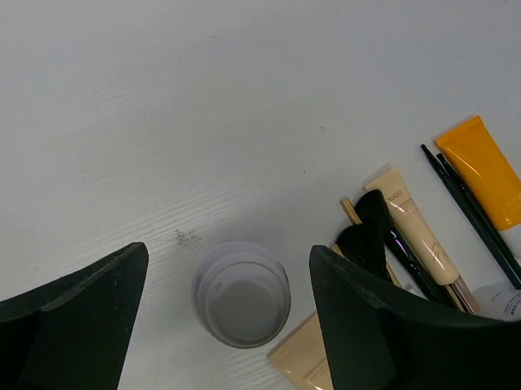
1. Looking at the picture, is the white bottle @ (242, 303) down or up from the beige tube @ (309, 367)? Just say which.
Up
2. Holding the beige tube @ (309, 367) in place, would the gripper need a rightward shift to come in line with it?
Yes
3. hey, quick one: if someone slid the beige tube @ (309, 367) over to the white bottle @ (242, 303), would it be getting closer to the camera or farther from it?
Closer
